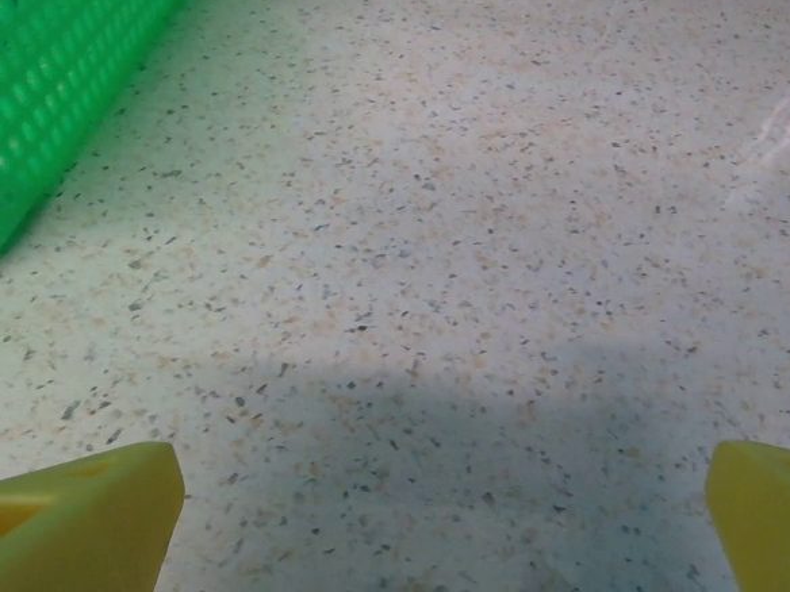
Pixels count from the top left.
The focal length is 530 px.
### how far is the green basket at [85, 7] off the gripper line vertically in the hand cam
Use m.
Just 0.07 metres up.

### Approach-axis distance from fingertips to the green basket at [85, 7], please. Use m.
About 0.14 metres.

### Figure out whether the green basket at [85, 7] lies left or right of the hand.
The green basket at [85, 7]? left.

